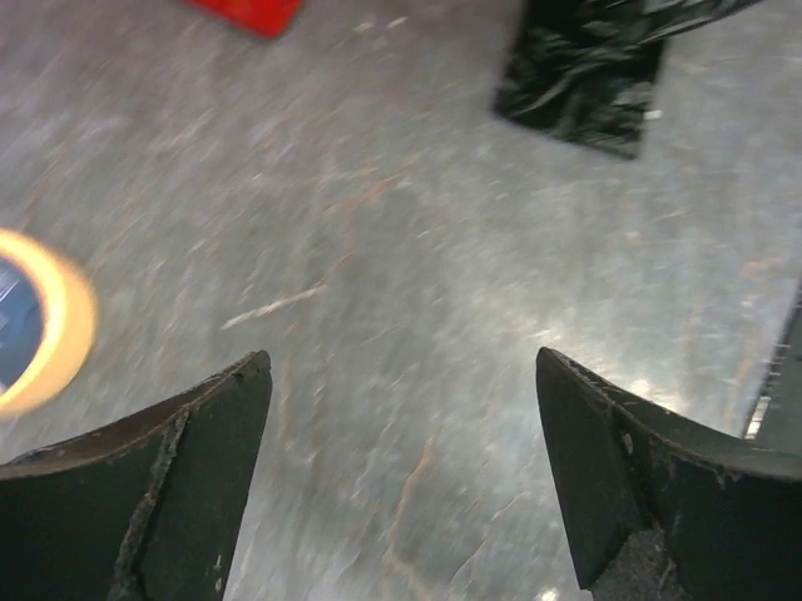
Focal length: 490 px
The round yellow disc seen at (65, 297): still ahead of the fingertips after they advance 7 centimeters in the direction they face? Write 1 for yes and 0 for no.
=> 1
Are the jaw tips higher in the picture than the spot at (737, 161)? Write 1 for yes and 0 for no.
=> 0.
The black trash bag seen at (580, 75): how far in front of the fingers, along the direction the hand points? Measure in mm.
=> 284 millimeters.
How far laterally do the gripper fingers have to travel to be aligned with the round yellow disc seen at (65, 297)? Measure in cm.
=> Left: 19.6 centimeters.
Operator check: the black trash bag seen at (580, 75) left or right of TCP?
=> Right.
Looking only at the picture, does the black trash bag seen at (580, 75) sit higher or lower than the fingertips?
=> Higher.
